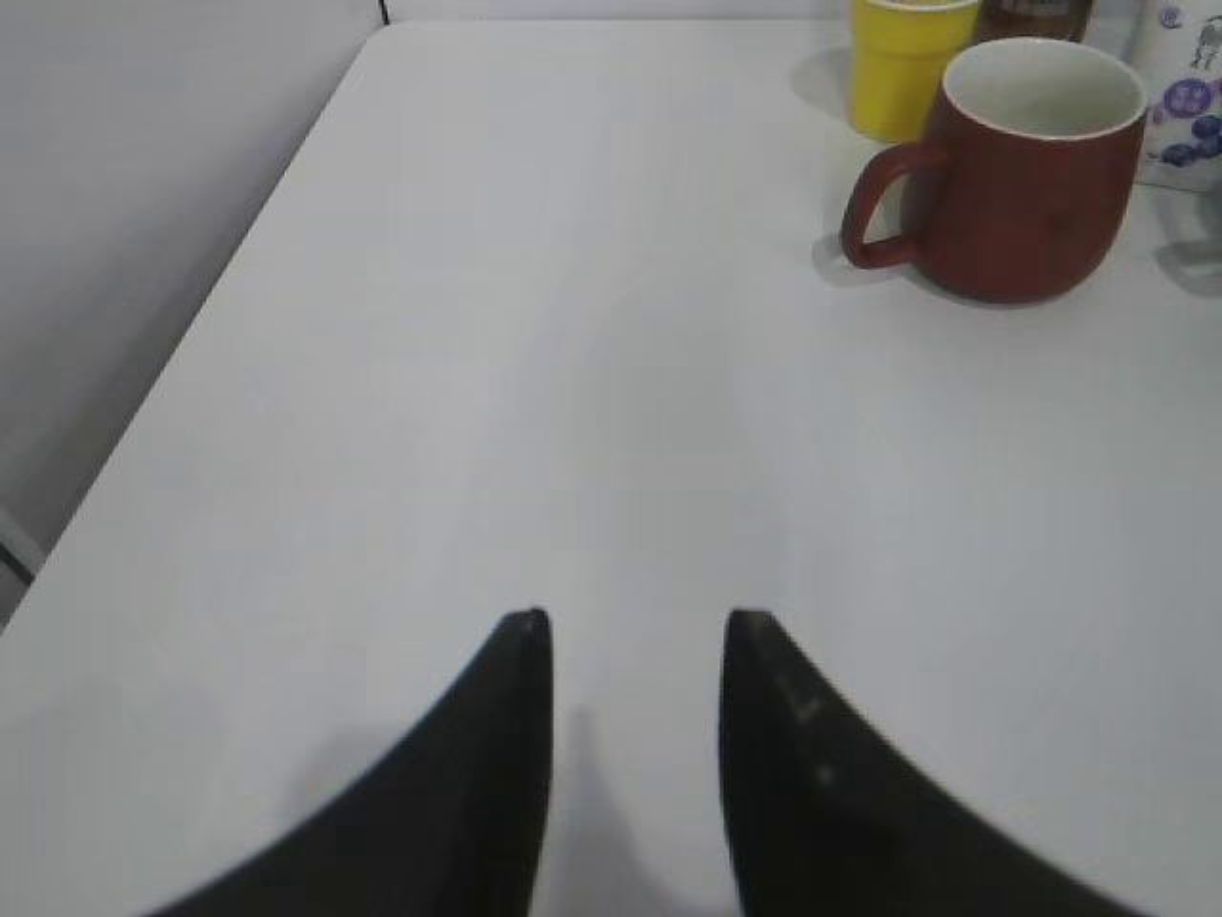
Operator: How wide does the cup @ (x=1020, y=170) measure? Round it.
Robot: 8 cm
